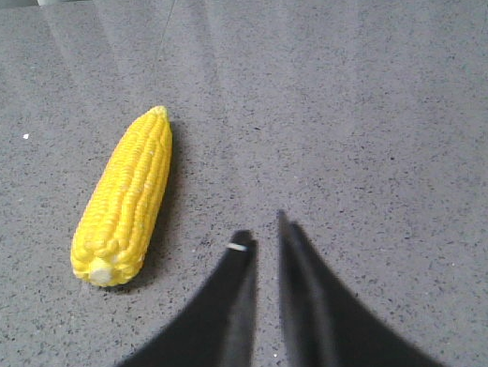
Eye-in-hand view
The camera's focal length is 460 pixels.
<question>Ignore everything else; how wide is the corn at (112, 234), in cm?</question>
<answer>The corn at (112, 234): about 5 centimeters.</answer>
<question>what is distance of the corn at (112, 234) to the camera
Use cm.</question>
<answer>I'd estimate 29 centimeters.</answer>
